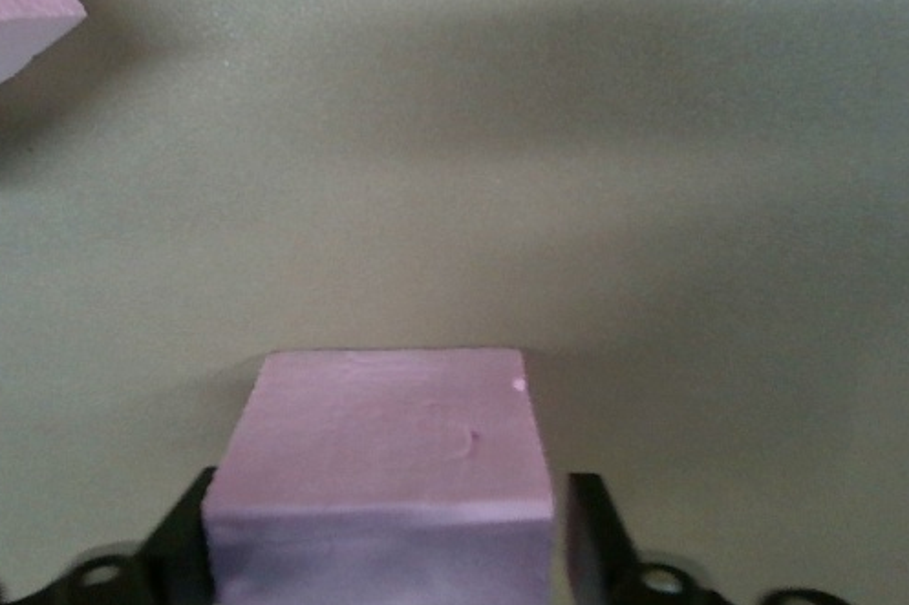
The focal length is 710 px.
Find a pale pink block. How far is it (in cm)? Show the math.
Position in the image: (381, 505)
Edges: (203, 516), (551, 516)
Apparent size = 551 − 203 = 348 px
Actual size ≈ 6.0 cm
Distance from the camera = focal length × actual size ÷ apparent size = 710 × 6.0 ÷ 348 = 12.2 cm
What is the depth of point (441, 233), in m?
0.168
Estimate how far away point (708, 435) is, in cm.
18.7
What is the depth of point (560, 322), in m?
0.176
